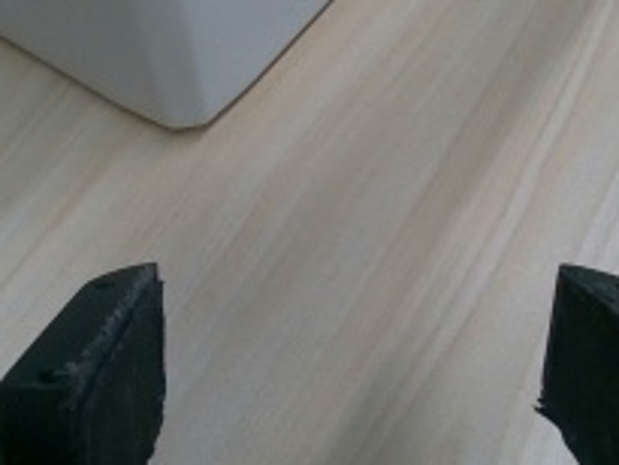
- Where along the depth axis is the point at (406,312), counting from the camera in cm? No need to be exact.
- Approximately 17 cm
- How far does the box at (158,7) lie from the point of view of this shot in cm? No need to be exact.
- Approximately 15 cm
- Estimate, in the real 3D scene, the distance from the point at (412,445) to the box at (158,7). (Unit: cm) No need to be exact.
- Approximately 12 cm
